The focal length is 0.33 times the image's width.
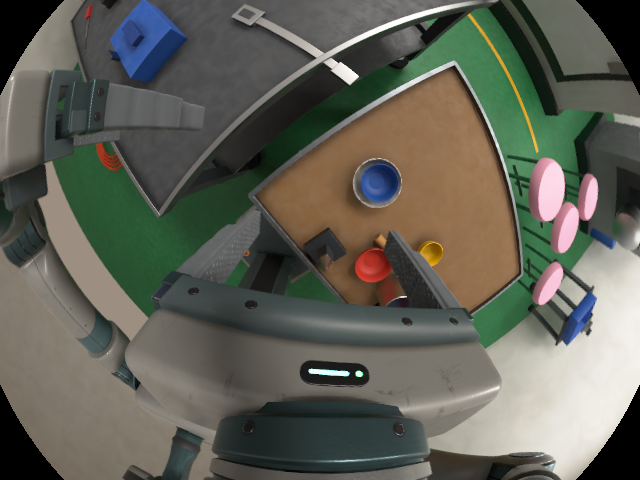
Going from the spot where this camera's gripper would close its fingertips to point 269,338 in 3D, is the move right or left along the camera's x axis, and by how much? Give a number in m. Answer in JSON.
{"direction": "left", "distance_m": 0.019}

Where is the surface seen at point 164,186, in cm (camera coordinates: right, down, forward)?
(-47.6, -16.4, 51.2)

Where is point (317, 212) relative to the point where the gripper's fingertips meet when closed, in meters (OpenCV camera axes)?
(-0.012, -0.076, 0.436)

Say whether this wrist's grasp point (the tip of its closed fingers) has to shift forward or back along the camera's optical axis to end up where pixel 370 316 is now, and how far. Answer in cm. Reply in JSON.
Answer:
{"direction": "back", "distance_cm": 13.5}

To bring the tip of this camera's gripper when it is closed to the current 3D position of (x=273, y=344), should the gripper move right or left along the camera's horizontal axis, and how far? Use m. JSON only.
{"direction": "left", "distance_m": 0.018}

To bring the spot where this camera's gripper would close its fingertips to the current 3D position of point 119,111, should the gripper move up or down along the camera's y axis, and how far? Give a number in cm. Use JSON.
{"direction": "up", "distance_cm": 6.0}

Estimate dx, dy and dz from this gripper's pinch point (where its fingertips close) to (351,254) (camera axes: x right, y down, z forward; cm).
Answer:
(10.1, 5.7, 49.1)

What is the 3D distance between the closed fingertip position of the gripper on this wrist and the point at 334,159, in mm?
433

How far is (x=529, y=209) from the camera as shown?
96.5 centimetres

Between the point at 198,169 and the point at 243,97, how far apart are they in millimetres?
226

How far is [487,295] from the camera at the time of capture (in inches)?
30.61

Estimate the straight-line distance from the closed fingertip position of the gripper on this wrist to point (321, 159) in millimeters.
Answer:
433

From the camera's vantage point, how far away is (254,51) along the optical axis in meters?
0.366

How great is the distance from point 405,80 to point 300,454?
1613 millimetres

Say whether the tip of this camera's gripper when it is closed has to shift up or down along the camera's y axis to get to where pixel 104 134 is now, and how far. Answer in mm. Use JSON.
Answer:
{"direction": "up", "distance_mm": 114}

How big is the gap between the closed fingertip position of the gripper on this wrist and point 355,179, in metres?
0.407

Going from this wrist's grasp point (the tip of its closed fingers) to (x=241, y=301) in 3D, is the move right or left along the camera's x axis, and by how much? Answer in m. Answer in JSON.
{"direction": "left", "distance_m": 0.032}

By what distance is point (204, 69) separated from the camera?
1.239 feet

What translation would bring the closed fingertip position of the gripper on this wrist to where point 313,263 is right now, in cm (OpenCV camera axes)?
(-2.6, 8.8, 50.4)

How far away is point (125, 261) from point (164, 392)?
2765mm
